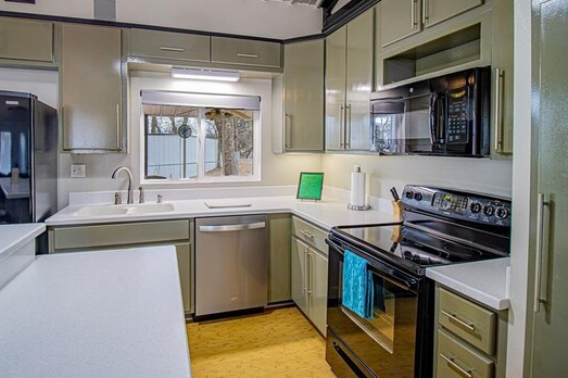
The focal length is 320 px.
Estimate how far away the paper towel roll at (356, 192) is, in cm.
267.2
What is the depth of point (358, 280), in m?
1.693
